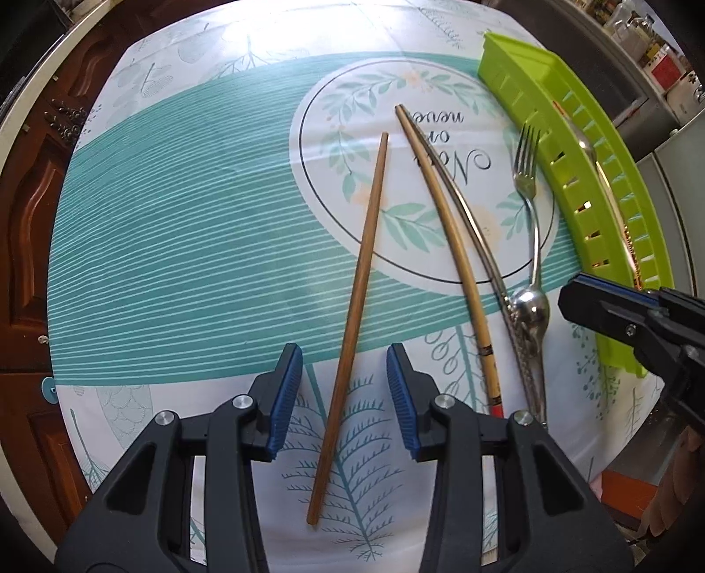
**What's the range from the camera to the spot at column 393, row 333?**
13.4 centimetres

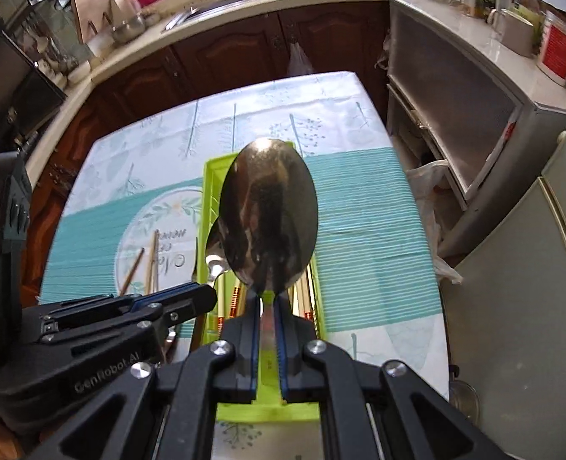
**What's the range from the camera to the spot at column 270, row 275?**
10.5 centimetres

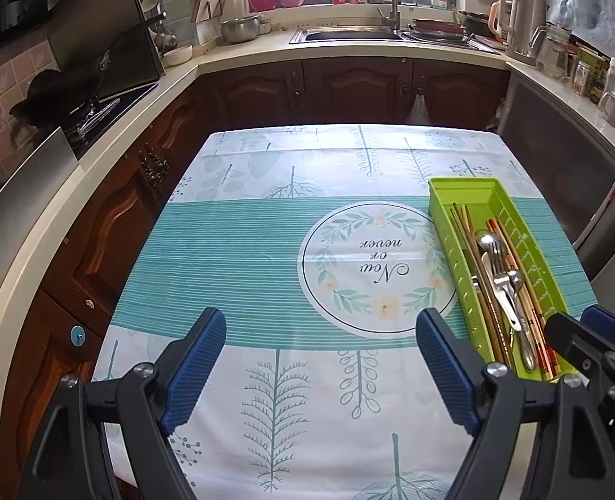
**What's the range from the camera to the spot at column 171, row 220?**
42.7 centimetres

